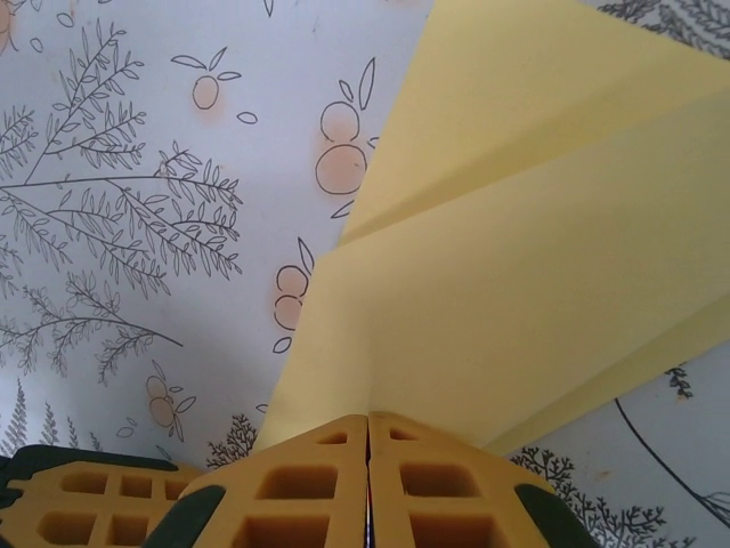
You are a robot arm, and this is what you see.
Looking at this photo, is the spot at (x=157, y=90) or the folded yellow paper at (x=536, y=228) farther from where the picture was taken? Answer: The spot at (x=157, y=90).
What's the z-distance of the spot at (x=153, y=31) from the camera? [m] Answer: 0.116 m.
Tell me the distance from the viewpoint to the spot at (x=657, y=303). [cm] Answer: 6.9 cm.
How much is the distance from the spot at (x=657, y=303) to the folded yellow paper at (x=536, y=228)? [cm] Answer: 2.1 cm.
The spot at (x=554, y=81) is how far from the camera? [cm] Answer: 7.2 cm.
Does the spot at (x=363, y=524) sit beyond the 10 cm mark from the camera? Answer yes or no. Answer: No.
